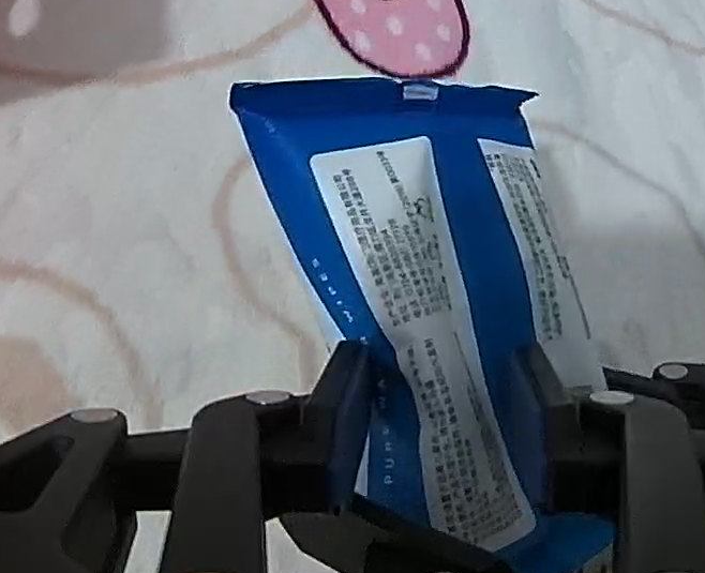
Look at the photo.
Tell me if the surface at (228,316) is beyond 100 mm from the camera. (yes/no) yes
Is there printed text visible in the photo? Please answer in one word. Yes
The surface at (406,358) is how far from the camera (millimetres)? roughly 155 mm
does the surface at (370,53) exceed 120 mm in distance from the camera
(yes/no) yes
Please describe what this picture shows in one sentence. A black robotic gripper is positioned around a blue packet with white printed label panels, which lies on a pale patterned fabric.
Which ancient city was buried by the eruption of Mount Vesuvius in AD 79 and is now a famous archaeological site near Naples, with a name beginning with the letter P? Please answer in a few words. Pompeii
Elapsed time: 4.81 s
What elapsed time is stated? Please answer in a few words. 4.81 s
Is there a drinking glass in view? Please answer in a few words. No, there is not.
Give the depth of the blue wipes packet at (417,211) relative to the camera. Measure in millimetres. roughly 161 mm
